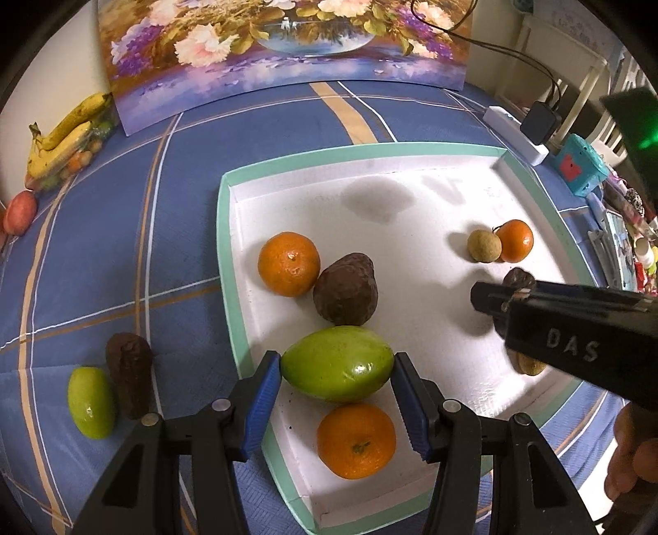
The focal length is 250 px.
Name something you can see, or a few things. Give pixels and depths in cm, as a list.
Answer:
- brown avocado (346, 294): 12.3 cm
- tray (224, 231): 13.9 cm

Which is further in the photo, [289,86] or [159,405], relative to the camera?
[289,86]

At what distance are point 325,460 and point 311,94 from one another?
14.56 inches

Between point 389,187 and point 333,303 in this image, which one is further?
point 389,187

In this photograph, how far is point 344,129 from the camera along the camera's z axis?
21.5cm

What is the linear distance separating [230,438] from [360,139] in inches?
9.75

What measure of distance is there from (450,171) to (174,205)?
0.257 meters

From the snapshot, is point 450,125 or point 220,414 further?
point 450,125

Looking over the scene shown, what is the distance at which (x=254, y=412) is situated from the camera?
74mm

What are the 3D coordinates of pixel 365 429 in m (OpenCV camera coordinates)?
(0.015, 0.061, 0.098)

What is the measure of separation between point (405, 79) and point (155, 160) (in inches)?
15.30

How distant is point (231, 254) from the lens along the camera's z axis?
5.36 inches

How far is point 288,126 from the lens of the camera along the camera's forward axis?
217mm

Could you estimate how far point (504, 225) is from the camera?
0.514 ft

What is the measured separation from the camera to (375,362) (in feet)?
0.331

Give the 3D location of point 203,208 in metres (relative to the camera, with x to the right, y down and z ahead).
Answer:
(-0.103, -0.065, 0.175)

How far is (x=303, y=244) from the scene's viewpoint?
0.440 feet

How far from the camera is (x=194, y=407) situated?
0.401 feet
